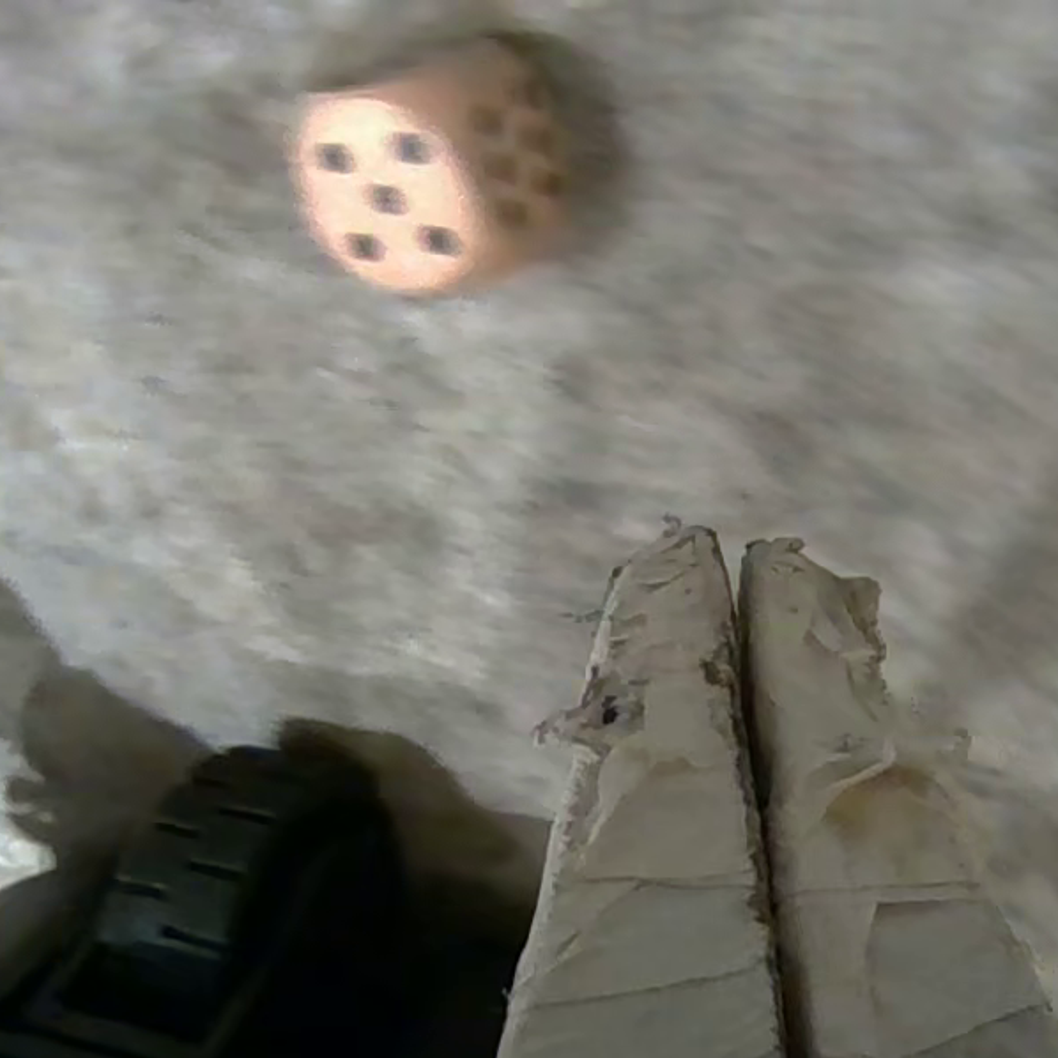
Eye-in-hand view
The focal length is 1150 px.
Q: Camera-to-tan die seen at (416, 167) range in mm? Roughly is fine.
A: 266 mm.
Q: How far does the tan die seen at (416, 167) extend at its longest in mm? Roughly is fine.
A: 70 mm.
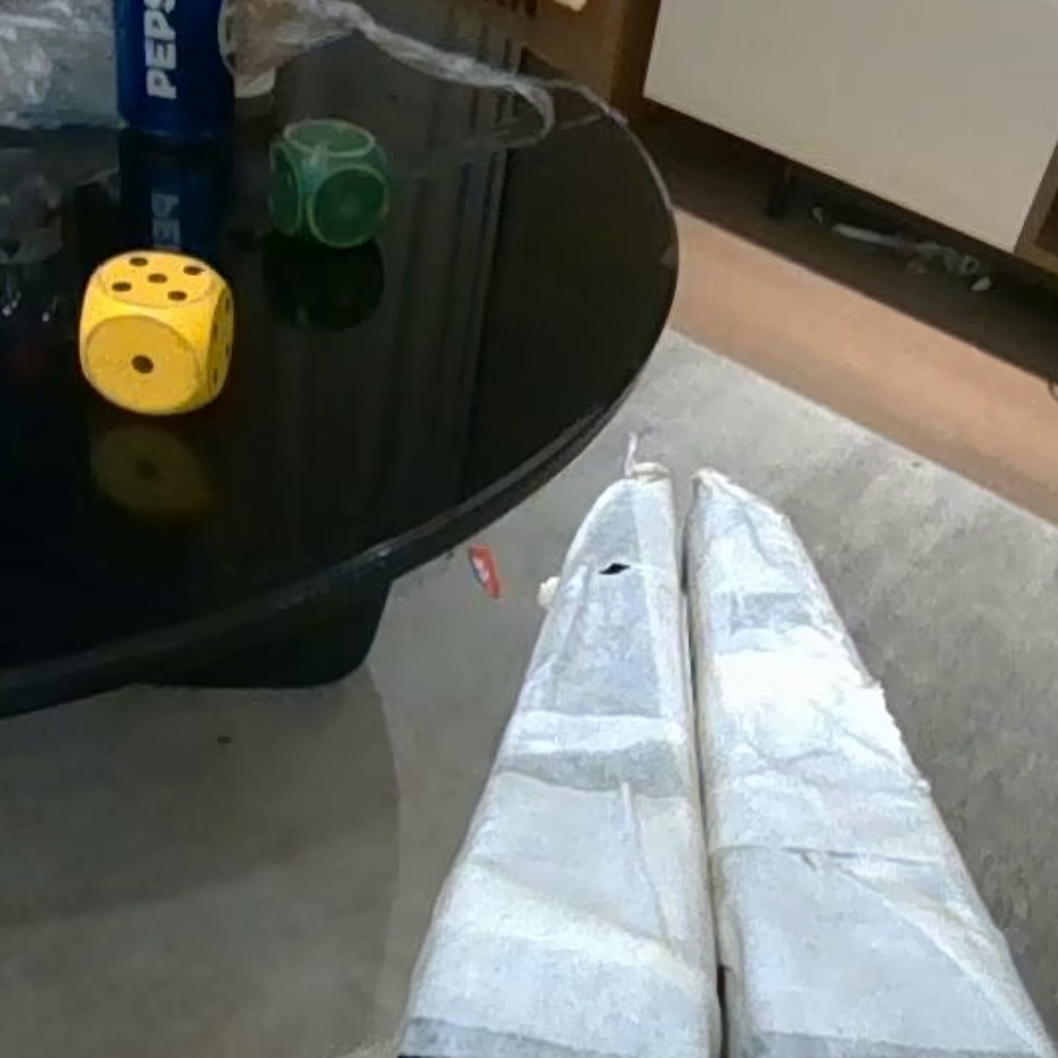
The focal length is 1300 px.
Q: Camera-to-Pepsi can seen at (172, 14) range in mm? Roughly is fine.
A: 678 mm.
